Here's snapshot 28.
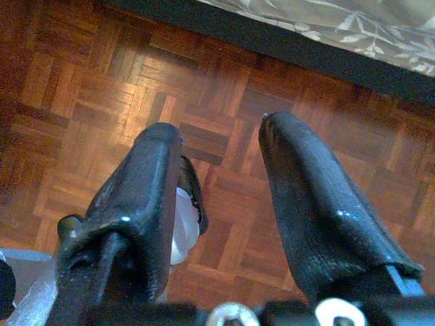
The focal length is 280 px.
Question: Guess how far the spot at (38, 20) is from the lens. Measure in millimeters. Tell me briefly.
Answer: Its depth is about 633 mm.

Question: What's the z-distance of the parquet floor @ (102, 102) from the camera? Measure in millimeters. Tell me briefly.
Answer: The camera is 652 mm from the parquet floor @ (102, 102).

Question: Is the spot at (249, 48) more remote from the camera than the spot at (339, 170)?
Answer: yes

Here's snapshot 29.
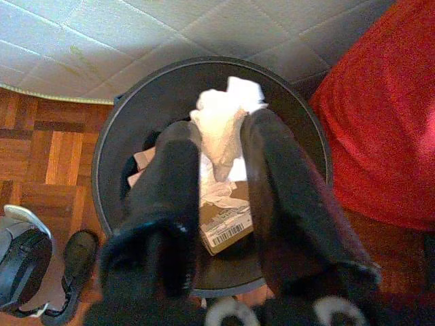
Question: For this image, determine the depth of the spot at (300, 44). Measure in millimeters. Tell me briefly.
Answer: About 354 mm.

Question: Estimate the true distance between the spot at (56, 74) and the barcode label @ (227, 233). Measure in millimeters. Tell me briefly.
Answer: About 413 mm.

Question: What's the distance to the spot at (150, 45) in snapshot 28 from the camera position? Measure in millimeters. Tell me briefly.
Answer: Roughly 646 mm.

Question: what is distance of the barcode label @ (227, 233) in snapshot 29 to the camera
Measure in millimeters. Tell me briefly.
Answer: The depth is 417 mm.

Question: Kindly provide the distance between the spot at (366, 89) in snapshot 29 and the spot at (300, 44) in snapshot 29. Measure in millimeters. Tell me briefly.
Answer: Close to 135 mm.

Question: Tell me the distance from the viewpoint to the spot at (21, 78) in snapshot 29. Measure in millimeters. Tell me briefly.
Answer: About 521 mm.

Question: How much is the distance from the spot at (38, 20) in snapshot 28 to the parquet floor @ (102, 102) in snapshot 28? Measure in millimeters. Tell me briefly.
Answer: I'd say 234 mm.

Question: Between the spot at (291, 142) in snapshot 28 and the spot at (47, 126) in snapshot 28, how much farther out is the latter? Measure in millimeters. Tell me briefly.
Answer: That's about 580 mm.

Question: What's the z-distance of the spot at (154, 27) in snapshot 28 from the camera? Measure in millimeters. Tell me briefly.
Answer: Looks like 643 mm.

